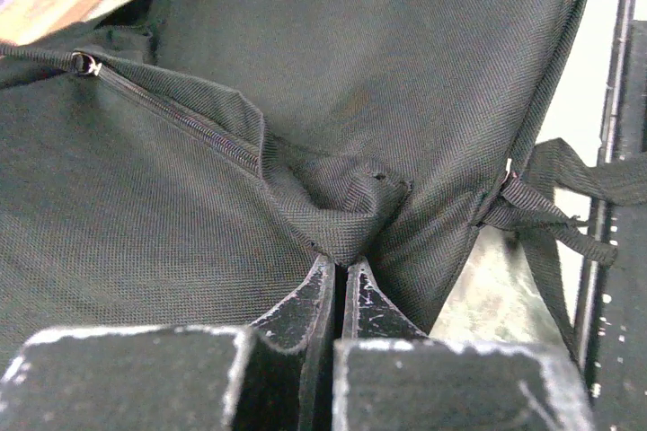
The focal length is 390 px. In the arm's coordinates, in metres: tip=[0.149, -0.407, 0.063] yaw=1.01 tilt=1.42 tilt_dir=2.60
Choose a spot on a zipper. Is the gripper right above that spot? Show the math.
Zipper: pixel (91, 67)
Where the gripper would land: (347, 263)
Error right in the picture ~ -0.154 m
Error up in the picture ~ 0.127 m
Picture right, in the arm's axes = (cos(yaw), sin(yaw)) = (cos(1.01), sin(1.01)) = (0.532, 0.847)
Picture up, in the arm's axes = (-sin(yaw), cos(yaw)) = (-0.847, 0.532)
Move = error right * picture right + error up * picture up = -0.154 * (0.532, 0.847) + 0.127 * (-0.847, 0.532) = (-0.189, -0.063) m
New position = tip + move = (0.149, -0.407) + (-0.189, -0.063) = (-0.040, -0.470) m
Length of the move = sqrt((-0.189)**2 + (-0.063)**2) = 0.199 m
Lined up (within 0.02 m)? 0.199 >= 0.02, so no
